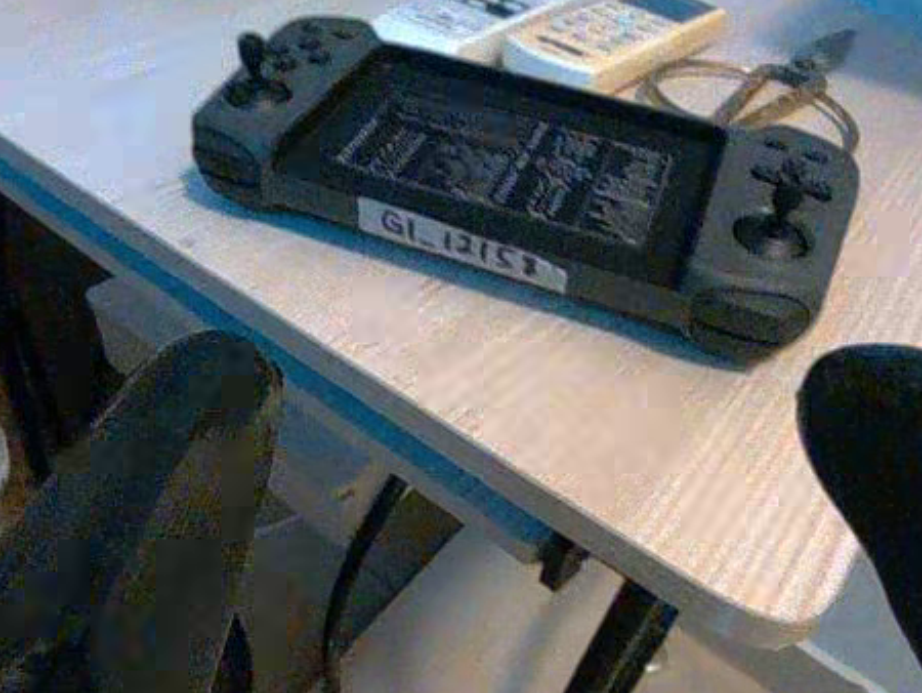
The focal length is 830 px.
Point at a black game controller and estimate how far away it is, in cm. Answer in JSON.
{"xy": [691, 226], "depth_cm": 24.6}
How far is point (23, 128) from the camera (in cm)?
31.0
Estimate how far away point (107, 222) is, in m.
0.282
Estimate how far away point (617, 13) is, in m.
0.406
